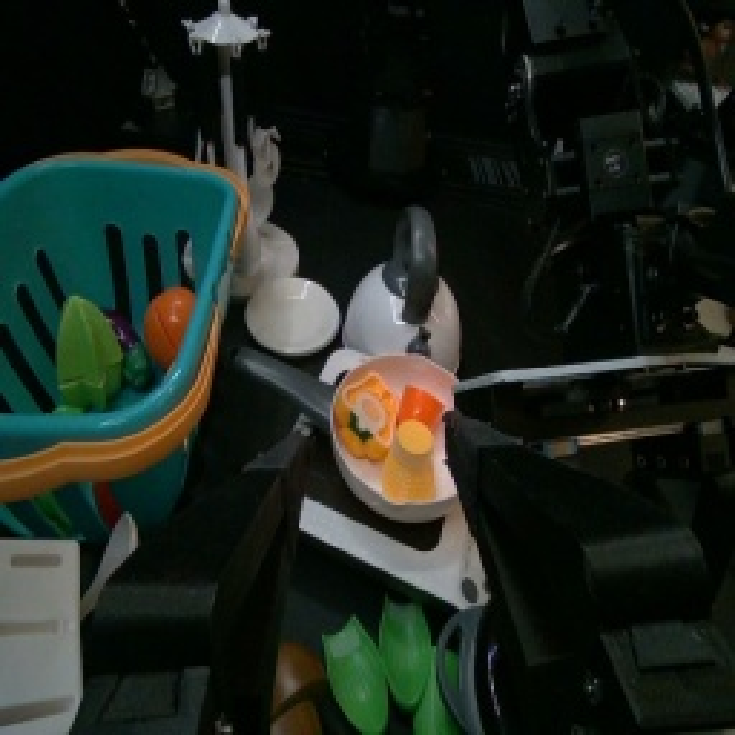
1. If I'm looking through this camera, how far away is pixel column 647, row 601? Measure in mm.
71 millimetres
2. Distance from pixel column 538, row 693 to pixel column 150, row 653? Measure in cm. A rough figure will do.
8 centimetres
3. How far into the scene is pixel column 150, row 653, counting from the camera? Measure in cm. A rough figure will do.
7 centimetres
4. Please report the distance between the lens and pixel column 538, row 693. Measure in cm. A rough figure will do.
10 centimetres
